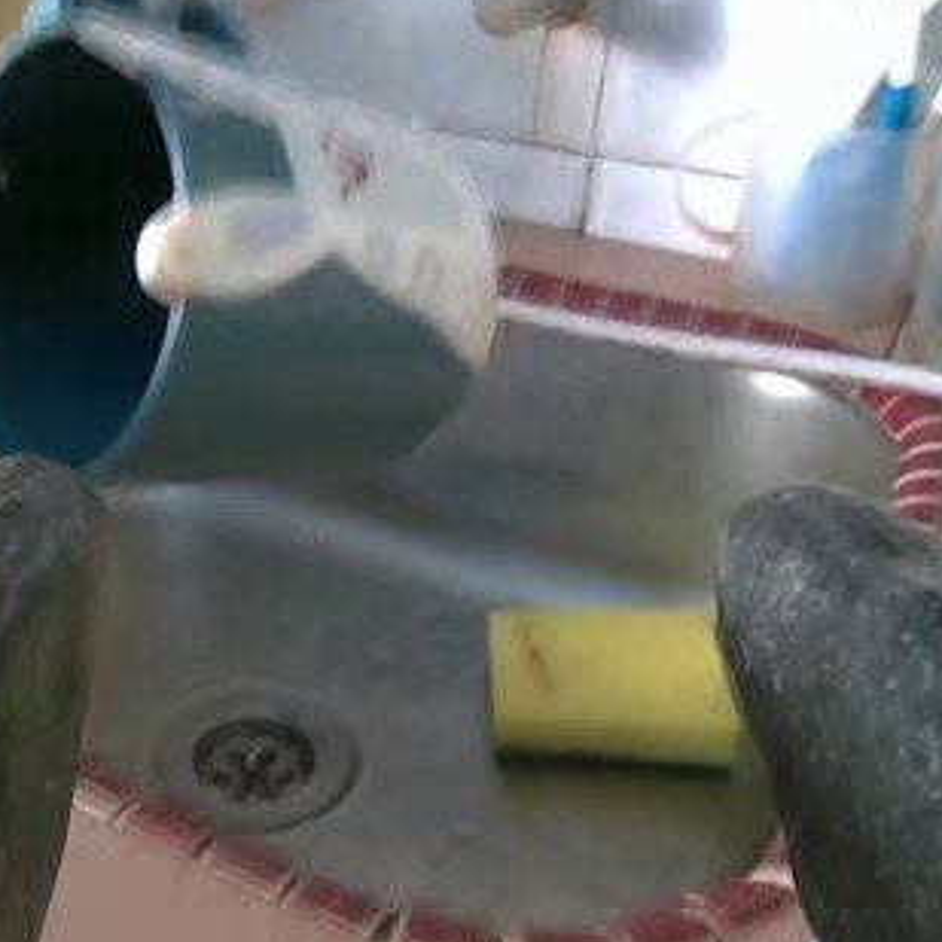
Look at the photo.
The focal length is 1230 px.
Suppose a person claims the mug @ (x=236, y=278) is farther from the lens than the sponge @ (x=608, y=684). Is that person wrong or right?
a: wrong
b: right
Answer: a
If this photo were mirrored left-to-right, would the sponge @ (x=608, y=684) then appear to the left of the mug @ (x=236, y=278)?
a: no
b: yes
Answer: b
